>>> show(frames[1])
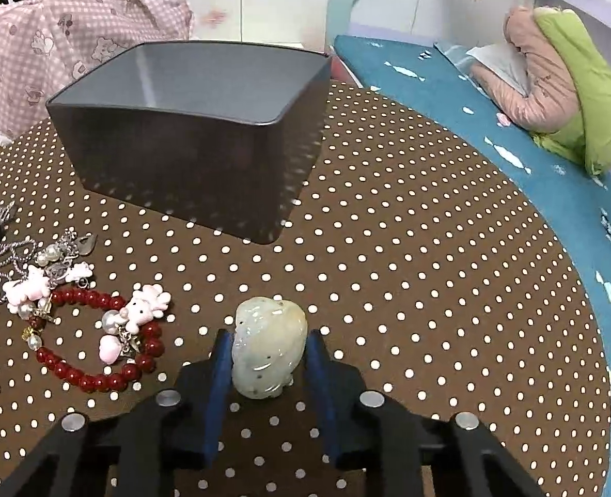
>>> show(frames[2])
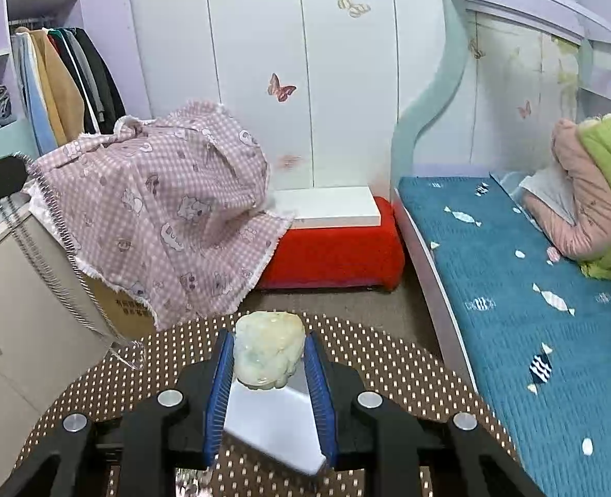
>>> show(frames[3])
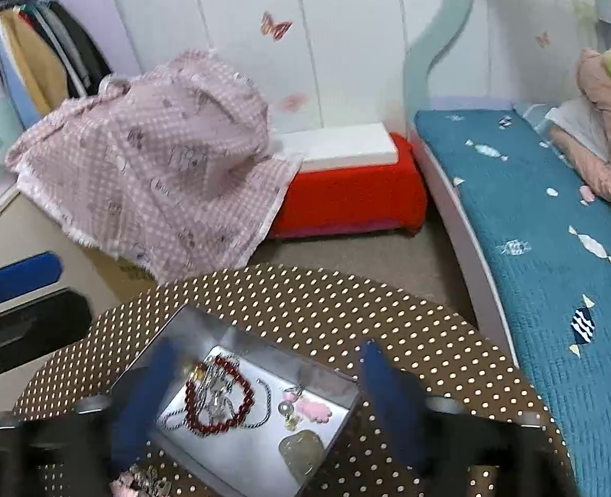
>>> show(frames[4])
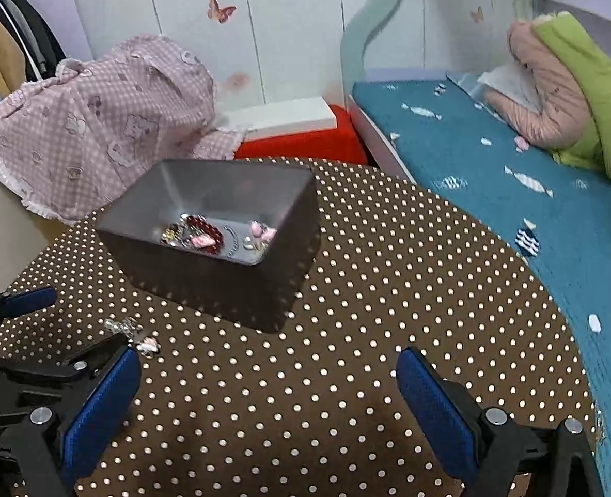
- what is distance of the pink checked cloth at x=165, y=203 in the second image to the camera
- approximately 819 mm
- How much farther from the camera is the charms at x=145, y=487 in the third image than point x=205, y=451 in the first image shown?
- 110 mm
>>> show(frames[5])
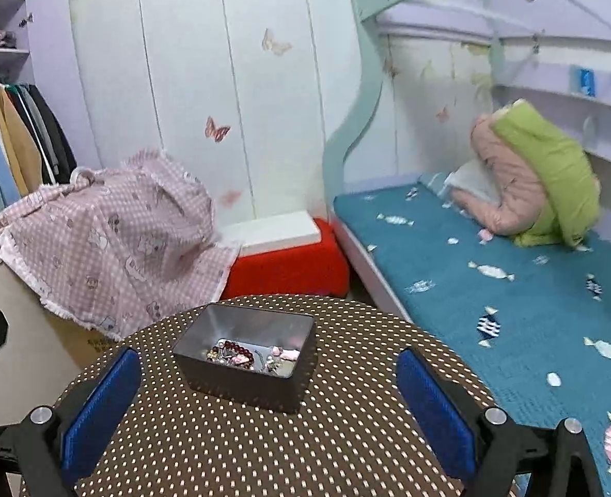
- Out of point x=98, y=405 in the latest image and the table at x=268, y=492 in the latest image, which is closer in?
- point x=98, y=405 in the latest image
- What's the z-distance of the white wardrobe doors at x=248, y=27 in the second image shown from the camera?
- approximately 1108 mm
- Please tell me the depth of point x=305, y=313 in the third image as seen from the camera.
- approximately 284 mm
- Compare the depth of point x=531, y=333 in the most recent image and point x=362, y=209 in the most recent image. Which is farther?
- point x=362, y=209 in the most recent image
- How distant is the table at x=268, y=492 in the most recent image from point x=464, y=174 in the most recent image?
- approximately 1471 mm
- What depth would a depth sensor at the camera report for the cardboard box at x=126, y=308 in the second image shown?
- approximately 1007 mm
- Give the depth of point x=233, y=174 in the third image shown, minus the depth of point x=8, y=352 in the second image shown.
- 498 mm
